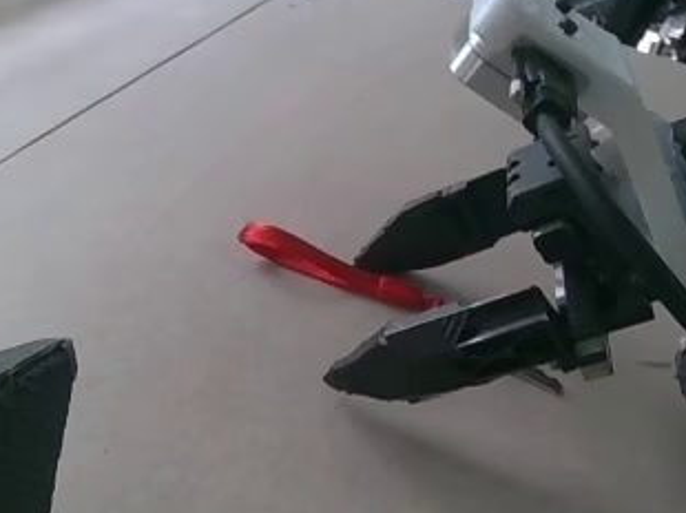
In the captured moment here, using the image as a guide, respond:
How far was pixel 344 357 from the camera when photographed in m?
0.30

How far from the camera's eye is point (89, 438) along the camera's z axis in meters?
0.26

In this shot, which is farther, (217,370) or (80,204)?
(80,204)

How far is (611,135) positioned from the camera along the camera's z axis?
245 mm

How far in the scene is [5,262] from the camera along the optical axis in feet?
1.06

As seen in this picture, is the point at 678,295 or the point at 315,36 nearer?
the point at 678,295

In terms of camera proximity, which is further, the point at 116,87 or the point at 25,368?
the point at 116,87

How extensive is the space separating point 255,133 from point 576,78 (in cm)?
21.0

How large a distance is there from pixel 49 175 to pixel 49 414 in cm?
30.2

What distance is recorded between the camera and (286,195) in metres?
0.39

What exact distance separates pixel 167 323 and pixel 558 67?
0.514ft

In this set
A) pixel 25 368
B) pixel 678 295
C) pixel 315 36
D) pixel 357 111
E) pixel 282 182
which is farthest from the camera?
pixel 315 36

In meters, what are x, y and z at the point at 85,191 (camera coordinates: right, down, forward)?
(-0.109, -0.027, 0.367)

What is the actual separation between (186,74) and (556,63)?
0.870 feet

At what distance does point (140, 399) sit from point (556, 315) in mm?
132

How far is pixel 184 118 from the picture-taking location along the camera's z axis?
429 millimetres

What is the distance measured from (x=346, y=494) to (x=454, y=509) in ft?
0.11

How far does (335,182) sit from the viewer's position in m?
0.40

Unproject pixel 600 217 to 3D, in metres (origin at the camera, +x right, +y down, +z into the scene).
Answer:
(0.064, -0.009, 0.221)

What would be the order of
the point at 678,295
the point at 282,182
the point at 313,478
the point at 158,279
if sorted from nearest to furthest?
the point at 678,295, the point at 313,478, the point at 158,279, the point at 282,182

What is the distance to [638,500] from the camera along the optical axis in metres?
0.28

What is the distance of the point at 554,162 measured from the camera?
0.753 feet

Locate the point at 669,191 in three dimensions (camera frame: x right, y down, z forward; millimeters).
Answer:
(88, -17, 243)
